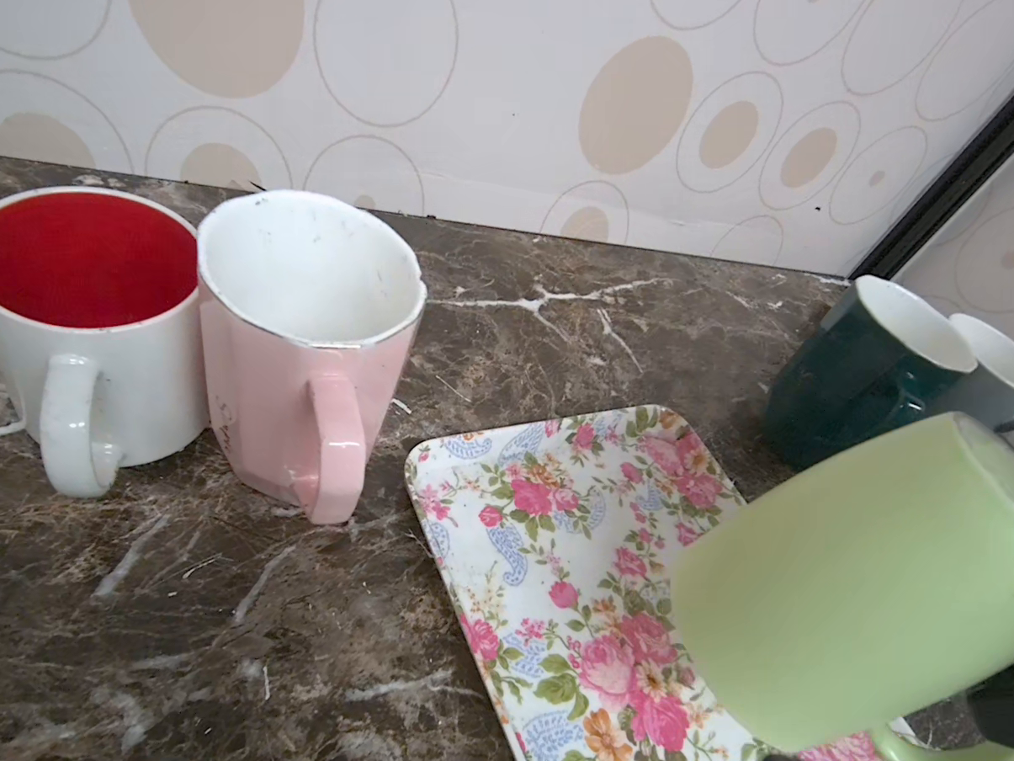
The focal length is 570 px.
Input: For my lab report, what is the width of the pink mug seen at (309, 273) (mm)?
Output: 71 millimeters
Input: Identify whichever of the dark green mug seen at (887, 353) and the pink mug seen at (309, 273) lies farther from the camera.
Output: The dark green mug
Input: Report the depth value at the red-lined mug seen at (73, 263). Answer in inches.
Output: 9.8 inches
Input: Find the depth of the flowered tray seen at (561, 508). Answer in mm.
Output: 324 millimeters
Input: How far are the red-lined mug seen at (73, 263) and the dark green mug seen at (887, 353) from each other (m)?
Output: 0.438 meters
